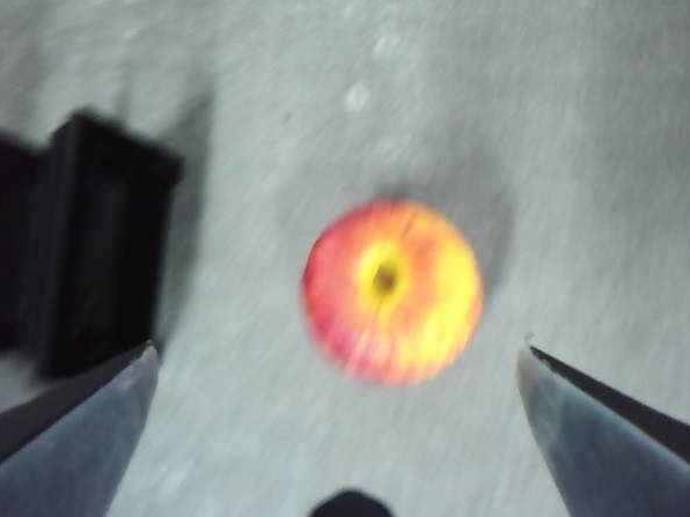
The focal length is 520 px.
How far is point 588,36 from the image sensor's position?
9.98 inches

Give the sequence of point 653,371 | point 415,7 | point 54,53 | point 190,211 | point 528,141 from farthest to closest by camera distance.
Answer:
point 54,53 > point 190,211 > point 415,7 > point 528,141 > point 653,371

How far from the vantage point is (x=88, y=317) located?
24.0 centimetres

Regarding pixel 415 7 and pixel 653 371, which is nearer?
pixel 653 371

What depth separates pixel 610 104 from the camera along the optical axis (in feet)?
0.812

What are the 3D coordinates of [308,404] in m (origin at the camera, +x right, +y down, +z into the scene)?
(-0.019, 0.075, 0.270)

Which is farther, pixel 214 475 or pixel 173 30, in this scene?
pixel 173 30

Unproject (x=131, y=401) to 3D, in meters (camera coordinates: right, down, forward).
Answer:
(-0.045, 0.030, 0.111)

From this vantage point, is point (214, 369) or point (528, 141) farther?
point (214, 369)

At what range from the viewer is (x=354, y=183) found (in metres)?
0.275

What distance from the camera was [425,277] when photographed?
0.634 feet

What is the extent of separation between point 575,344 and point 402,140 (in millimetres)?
130

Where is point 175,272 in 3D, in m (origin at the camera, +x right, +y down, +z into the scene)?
(-0.097, 0.008, 0.297)

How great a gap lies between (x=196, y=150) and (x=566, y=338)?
0.725 feet

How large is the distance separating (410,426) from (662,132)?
0.181 metres

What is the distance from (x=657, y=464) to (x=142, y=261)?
0.252 meters

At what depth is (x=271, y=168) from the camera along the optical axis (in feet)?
0.947

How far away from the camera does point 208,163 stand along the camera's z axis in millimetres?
299

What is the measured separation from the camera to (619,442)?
0.308 ft

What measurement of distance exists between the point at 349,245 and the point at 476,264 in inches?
3.23

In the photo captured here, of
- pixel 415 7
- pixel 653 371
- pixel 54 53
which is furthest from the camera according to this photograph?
pixel 54 53

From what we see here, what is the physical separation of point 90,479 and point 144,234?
19.8cm

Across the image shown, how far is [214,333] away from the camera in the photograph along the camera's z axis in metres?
0.287
